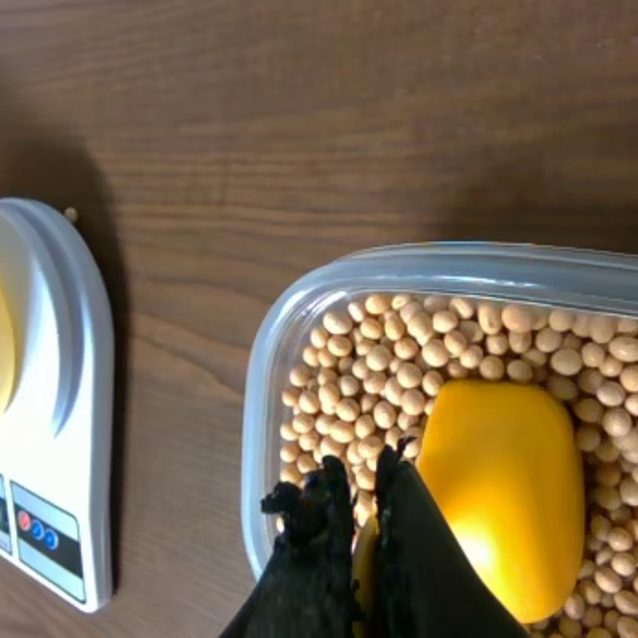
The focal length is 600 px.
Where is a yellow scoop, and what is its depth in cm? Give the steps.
Position in the image: (496, 460)
Edge pixels: (458, 382), (573, 583)
Span in pixels = √((573 - 458)² + (583 - 382)²) = 232 px
True span ≈ 5.6 cm
Depth = focal length × true span / span in pixels = 600 × 5.6 / 232 = 14.5 cm
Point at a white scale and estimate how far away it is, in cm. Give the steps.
Position in the image: (30, 463)
Edge pixels: (21, 199), (37, 580)
Span in pixels = √((37 - 21)² + (580 - 199)²) = 381 px
True span ≈ 22.1 cm
Depth = focal length × true span / span in pixels = 600 × 22.1 / 381 = 34.8 cm
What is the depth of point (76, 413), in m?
0.31
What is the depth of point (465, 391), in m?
0.16
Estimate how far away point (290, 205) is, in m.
0.25
